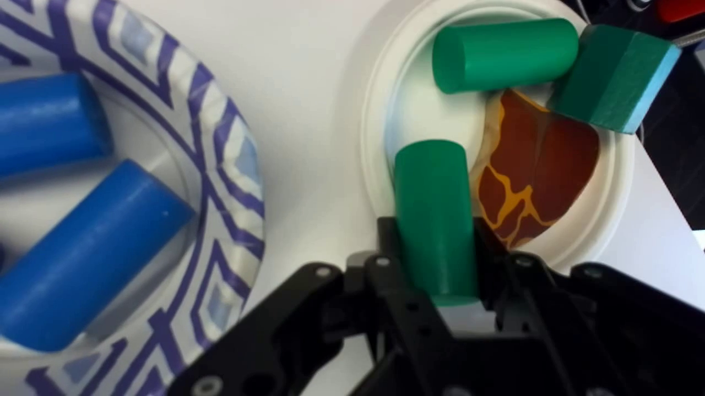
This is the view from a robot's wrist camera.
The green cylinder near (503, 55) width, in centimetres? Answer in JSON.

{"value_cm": 2.7}

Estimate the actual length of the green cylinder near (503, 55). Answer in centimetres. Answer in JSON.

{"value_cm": 6.6}

